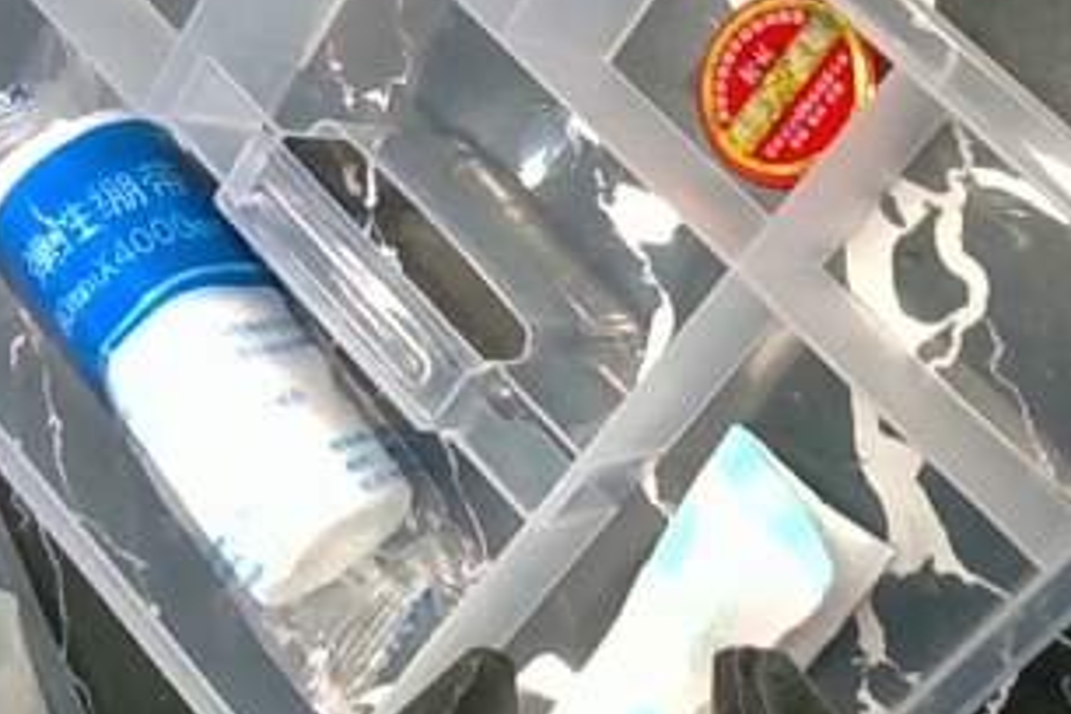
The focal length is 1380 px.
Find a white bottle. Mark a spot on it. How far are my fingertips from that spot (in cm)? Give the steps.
Where the fingertips would meet: pixel (609, 672), depth ≈ 14.9 cm
White bottle: pixel (103, 225), depth ≈ 21.1 cm
Forward = object depth - fingertip depth = 21.1 - 14.9 = 6.2 cm
Right of the fingertips ≈ -8.2 cm
Down from the fingertips ≈ -6.2 cm
Total distance = √(forward² + right² + down²) = √(6.2² + (-8.2)² + (-6.2)²) = 12.0 cm
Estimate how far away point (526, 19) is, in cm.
18.0
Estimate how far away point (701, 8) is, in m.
0.193
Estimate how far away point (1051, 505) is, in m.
0.159
